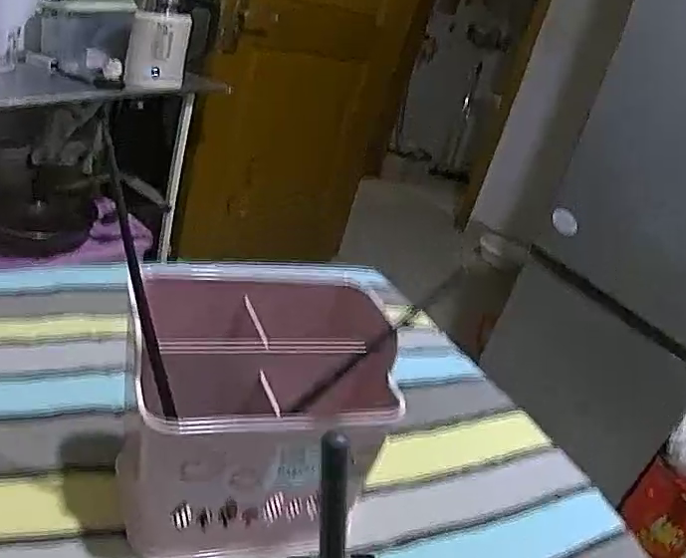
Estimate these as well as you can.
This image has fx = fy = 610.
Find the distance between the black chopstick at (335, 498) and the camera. Roughly 102 mm
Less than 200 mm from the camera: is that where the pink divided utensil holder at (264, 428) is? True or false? False
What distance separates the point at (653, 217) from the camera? Roughly 1134 mm
